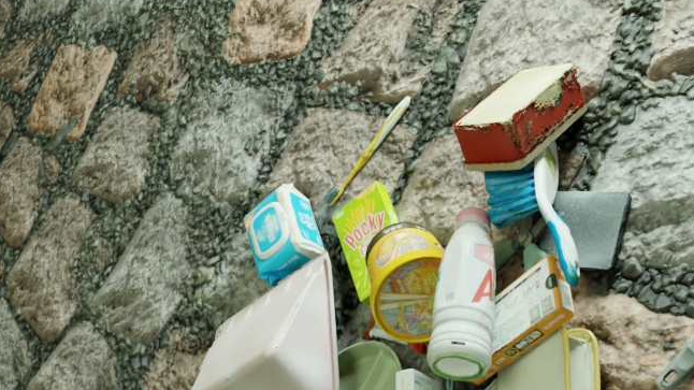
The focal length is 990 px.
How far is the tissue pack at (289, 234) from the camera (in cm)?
139.8
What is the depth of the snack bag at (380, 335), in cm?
122.7
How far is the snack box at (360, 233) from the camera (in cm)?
130.8
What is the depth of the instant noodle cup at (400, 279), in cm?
118.0
